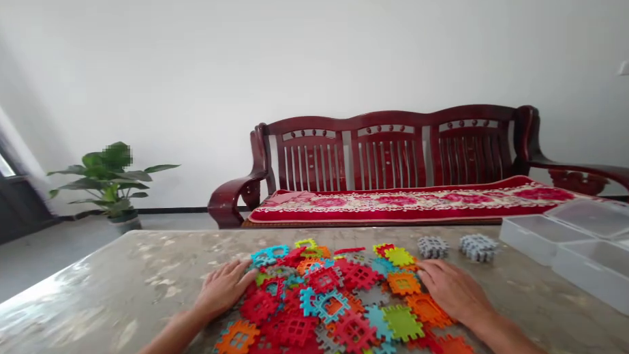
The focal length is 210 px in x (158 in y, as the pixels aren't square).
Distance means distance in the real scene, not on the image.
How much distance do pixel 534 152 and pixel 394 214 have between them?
3.568ft

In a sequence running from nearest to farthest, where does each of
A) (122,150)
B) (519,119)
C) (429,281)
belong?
(429,281)
(519,119)
(122,150)

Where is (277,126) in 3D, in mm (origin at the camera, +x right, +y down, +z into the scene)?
(-249, -457, 1453)

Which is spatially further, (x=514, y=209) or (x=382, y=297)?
(x=514, y=209)

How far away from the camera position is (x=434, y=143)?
1.34 m

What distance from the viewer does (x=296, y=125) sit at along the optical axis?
1.42m

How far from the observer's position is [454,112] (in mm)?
1307

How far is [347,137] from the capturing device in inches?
54.93

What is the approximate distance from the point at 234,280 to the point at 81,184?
178.6 cm

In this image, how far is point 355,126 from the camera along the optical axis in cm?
138.6

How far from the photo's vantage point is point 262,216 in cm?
103.4

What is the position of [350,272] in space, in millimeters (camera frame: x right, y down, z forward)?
(70, 242, 417)

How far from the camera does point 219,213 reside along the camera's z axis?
97.9cm

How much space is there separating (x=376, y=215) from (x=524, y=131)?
115.4 centimetres

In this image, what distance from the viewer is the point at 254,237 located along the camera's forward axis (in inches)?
25.54

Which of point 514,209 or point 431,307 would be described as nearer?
point 431,307

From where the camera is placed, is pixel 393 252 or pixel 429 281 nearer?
pixel 429 281

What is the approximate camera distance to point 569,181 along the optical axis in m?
1.06

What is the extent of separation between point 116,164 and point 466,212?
2209 mm

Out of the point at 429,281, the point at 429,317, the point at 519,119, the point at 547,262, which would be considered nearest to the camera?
the point at 429,317

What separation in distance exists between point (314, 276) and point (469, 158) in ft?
4.55

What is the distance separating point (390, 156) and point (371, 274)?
1.12 metres

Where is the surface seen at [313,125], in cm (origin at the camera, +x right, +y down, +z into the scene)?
(-0.5, -44.8, 139.6)
